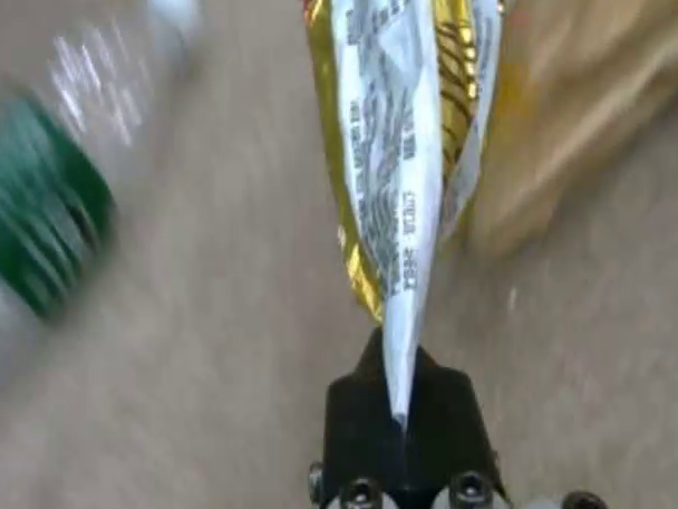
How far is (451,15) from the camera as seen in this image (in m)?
0.112

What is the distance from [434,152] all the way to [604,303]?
14.8 centimetres

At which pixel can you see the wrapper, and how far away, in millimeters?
(396,115), 107 millimeters

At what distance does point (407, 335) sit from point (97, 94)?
0.241 m

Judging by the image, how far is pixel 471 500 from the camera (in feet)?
0.281

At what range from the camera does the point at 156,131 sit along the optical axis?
11.76 inches

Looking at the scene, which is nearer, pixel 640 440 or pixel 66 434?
pixel 640 440

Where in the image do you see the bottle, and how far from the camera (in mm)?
[28, 183], 238 mm

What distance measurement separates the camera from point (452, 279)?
0.766 ft

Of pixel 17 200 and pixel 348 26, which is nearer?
pixel 348 26

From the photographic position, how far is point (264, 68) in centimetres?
30.3

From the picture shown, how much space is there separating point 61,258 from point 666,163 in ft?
0.896

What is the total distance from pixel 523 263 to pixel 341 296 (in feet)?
0.255

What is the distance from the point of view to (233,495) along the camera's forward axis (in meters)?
0.213

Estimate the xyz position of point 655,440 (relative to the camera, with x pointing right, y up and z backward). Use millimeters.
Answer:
(116, -51, -195)

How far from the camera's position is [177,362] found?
24.1cm

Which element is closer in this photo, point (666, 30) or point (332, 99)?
point (332, 99)

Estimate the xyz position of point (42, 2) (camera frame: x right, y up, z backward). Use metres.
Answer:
(-0.188, 0.120, -0.361)

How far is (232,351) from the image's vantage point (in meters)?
0.239
